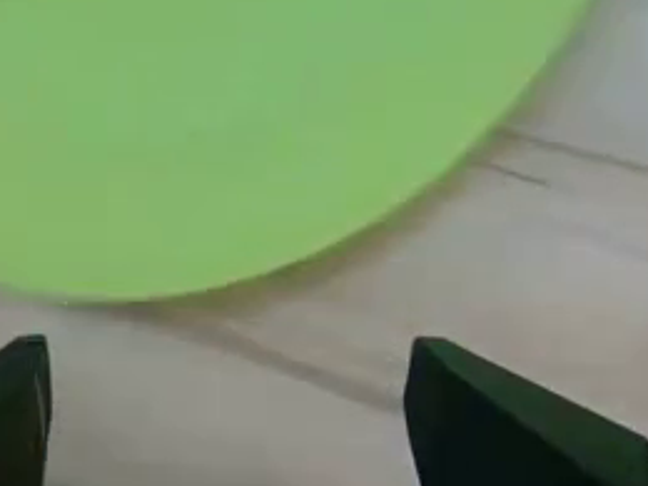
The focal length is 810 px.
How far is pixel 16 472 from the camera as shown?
0.082m

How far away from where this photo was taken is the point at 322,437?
200 millimetres

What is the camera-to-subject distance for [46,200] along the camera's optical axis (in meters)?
0.210

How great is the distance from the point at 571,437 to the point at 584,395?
4.69 inches

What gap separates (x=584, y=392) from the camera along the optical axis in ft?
0.640

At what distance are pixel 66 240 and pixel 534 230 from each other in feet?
0.376

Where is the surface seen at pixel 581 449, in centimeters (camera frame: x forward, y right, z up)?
(7.9, 2.2, -1.9)

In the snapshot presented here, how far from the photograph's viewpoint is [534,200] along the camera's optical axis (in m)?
0.202

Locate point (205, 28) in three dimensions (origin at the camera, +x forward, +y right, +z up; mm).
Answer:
(218, -32, 58)

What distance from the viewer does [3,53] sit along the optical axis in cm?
22.4

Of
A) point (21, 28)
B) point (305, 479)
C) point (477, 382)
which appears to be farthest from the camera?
point (21, 28)

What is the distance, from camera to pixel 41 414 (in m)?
0.092

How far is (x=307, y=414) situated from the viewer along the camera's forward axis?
20.2 centimetres

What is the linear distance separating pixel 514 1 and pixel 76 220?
119mm

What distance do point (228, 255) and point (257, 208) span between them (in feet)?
0.050

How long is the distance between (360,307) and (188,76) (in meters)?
0.076

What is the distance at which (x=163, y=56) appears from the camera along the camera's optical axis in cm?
21.8

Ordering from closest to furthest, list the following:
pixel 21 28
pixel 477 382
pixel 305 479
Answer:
pixel 477 382
pixel 305 479
pixel 21 28

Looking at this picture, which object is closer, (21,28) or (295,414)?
(295,414)

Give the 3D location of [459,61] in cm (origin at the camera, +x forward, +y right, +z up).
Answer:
(20.0, 3.0, 4.2)

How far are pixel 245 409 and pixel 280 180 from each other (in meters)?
0.058

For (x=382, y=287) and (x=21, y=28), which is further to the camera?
(x=21, y=28)
